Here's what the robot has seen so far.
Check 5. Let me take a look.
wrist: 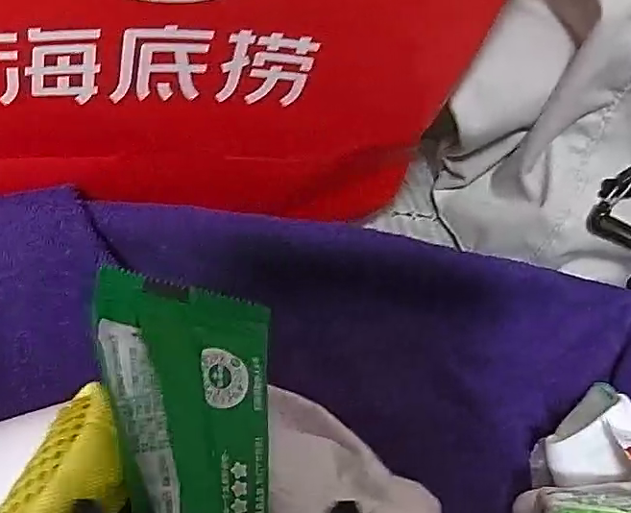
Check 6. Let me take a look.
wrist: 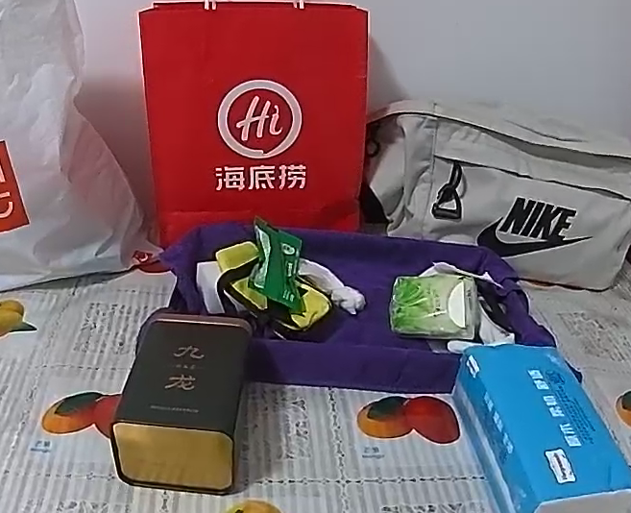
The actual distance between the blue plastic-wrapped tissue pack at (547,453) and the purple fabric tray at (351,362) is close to 17.7 cm.
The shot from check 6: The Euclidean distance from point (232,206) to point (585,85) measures 54.7 cm.
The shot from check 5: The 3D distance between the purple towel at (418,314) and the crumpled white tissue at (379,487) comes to 9.1 cm.
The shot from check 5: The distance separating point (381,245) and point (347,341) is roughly 4.0 cm.
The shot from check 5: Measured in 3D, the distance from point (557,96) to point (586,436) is 13.7 cm.
